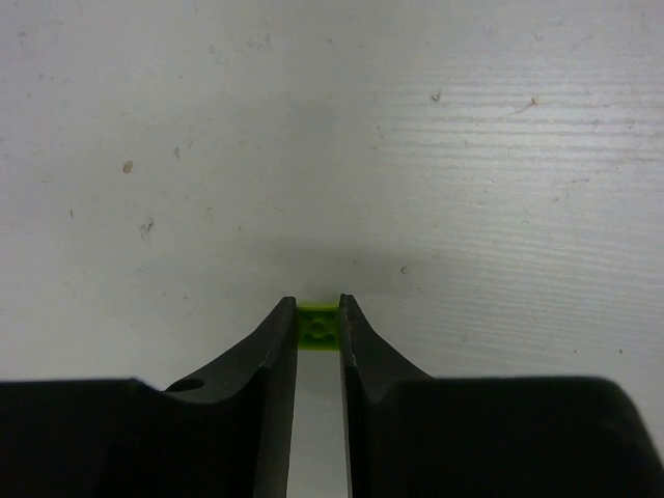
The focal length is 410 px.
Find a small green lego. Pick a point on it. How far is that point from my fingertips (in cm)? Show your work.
Where the fingertips would meet: at (319, 305), depth ≈ 14.9 cm
Small green lego: at (316, 319), depth ≈ 14.8 cm
Ahead = object depth - fingertip depth = 14.8 - 14.9 = -0.1 cm
Right of the fingertips ≈ -0.1 cm
Down from the fingertips ≈ 0.5 cm
Straight-line distance = √(ahead² + right² + down²) = √((-0.1)² + (-0.1)² + 0.5²) = 0.5 cm
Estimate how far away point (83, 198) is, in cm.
18.1
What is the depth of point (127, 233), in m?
0.178
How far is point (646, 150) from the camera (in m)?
0.134
